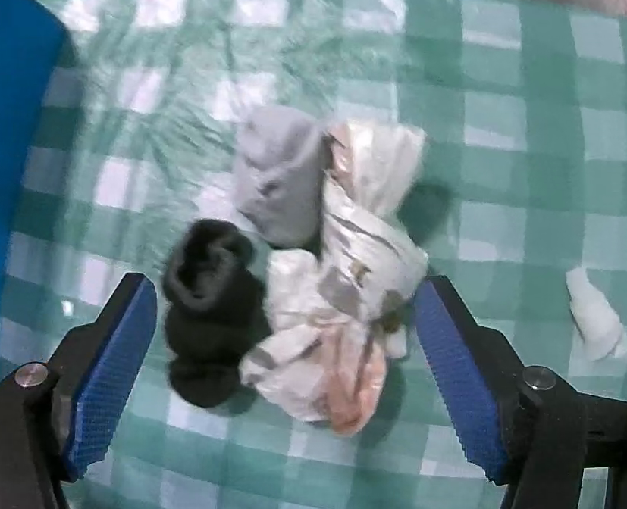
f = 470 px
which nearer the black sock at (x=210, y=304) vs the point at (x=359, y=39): The black sock at (x=210, y=304)
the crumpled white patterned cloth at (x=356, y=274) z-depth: 197 mm
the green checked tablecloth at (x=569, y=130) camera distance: 224 mm
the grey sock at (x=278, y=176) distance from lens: 193 mm
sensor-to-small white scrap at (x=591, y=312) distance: 208 mm
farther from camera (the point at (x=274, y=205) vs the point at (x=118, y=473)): The point at (x=118, y=473)
